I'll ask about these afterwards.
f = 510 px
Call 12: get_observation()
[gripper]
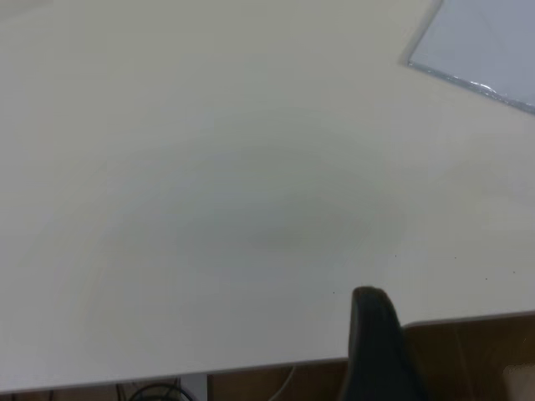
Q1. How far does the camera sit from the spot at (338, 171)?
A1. Roughly 532 millimeters

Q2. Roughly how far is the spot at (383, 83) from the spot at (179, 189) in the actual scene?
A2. Roughly 255 millimeters

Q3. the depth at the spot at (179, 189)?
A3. Roughly 532 millimeters

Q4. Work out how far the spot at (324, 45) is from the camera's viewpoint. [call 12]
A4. Roughly 602 millimeters

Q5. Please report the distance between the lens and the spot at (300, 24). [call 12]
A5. Roughly 617 millimeters

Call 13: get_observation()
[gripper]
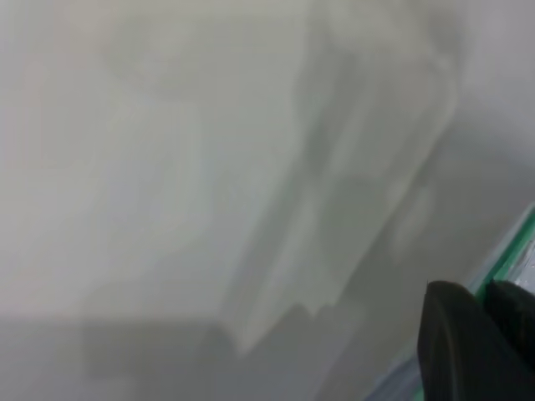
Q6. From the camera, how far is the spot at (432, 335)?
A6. Roughly 127 millimeters

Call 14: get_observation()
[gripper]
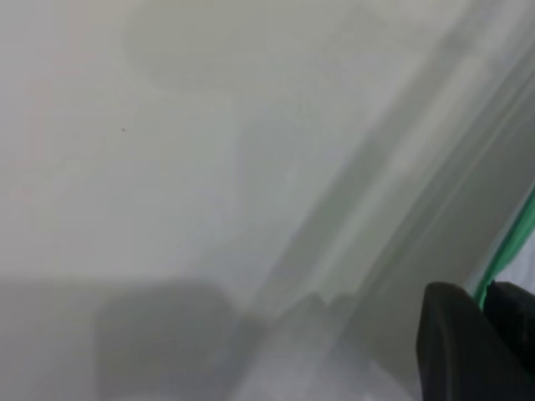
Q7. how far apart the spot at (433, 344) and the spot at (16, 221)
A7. Roughly 114 millimeters

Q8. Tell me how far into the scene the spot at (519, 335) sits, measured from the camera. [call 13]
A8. Roughly 101 millimeters

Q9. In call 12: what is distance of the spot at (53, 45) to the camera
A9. Roughly 620 millimeters

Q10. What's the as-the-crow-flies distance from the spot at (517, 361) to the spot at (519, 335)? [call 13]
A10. Roughly 12 millimeters

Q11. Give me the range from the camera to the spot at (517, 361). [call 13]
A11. Roughly 90 millimeters

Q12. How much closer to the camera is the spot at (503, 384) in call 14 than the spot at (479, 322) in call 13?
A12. 22 millimeters

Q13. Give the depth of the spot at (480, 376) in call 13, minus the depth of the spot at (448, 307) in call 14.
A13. -29 millimeters

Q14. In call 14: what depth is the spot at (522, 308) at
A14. Roughly 110 millimeters

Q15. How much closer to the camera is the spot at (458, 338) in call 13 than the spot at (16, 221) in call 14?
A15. 40 millimeters

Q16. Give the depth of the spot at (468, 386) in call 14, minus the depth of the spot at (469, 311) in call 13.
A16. -26 millimeters

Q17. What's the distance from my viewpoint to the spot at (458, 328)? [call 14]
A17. Roughly 104 millimeters

